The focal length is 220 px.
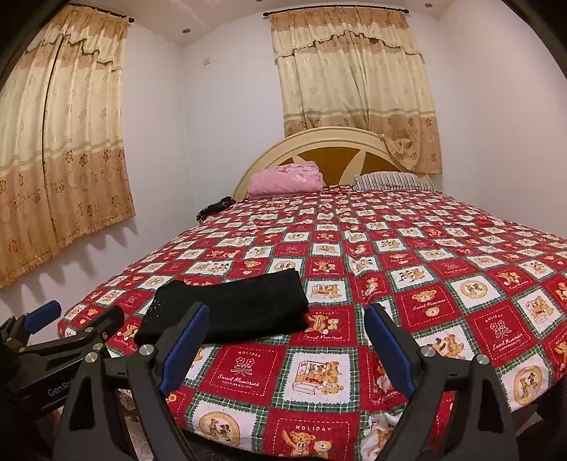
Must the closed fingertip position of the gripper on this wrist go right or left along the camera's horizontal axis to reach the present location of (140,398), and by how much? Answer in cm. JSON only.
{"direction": "left", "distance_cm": 4.8}

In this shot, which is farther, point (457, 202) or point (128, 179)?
point (128, 179)

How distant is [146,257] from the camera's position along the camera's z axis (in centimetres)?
70.2

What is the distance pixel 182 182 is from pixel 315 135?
1.362 metres

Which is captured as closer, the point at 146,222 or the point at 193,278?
the point at 193,278

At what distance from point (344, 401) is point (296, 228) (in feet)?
2.009

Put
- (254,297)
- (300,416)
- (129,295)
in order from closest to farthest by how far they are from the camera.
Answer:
(300,416)
(254,297)
(129,295)

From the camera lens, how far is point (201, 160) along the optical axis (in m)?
2.019

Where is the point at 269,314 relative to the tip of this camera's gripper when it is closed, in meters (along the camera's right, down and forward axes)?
(-0.022, 0.059, 0.151)

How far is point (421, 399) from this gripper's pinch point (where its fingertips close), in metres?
0.095

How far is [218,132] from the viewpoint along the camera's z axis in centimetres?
189.9

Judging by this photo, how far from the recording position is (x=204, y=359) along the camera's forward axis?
0.800 ft

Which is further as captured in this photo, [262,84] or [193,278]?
[262,84]

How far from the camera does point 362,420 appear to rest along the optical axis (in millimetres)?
146

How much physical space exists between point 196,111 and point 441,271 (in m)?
2.442

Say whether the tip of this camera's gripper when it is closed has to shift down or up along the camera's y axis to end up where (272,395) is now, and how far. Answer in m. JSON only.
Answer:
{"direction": "down", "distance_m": 0.127}

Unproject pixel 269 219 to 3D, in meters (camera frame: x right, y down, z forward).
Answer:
(-0.073, -0.108, 0.997)

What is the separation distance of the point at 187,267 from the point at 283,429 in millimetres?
508

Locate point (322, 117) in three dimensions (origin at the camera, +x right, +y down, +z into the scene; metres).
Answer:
(0.339, -1.131, 1.704)

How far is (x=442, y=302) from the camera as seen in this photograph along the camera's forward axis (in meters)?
0.245

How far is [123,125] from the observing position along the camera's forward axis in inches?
44.30

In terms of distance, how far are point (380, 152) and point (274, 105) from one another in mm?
1052

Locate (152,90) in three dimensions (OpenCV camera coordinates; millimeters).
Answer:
(-1218, -1392, 1342)

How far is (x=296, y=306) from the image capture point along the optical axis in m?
0.278

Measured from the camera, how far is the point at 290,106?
1.696m

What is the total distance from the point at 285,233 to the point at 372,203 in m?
0.580

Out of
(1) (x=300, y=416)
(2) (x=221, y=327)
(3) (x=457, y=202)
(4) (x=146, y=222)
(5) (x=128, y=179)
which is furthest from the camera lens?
(4) (x=146, y=222)
